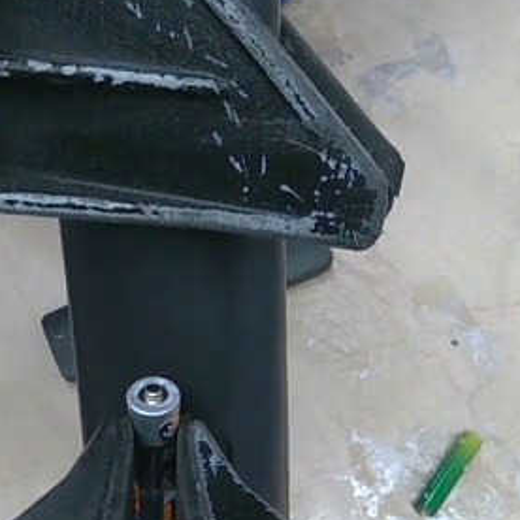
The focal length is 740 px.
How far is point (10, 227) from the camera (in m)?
0.414
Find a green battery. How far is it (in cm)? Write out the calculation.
Position in the image: (470, 443)
Opposite edges: (423, 513), (475, 434)
Apparent size = √((475 - 423)² + (513 - 434)²) = 95 px
Actual size ≈ 4.4 cm
Distance = focal length · actual size / apparent size = 740 · 4.4 / 95 = 34.3 cm
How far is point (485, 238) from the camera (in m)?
0.380
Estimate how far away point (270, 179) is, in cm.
12.5
